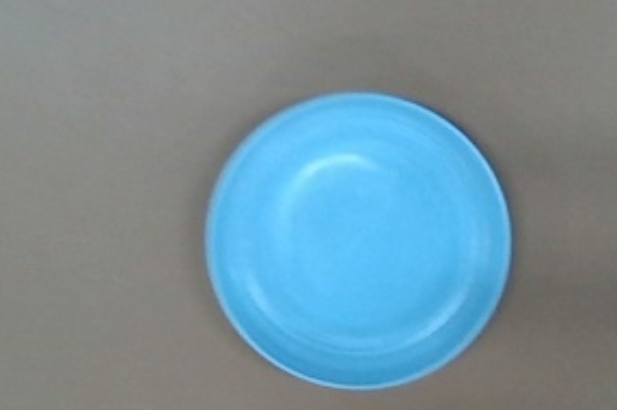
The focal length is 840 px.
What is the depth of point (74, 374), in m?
0.594
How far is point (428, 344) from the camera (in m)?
0.580
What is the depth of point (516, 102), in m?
0.562
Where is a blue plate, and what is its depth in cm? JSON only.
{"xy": [359, 242], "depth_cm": 57.3}
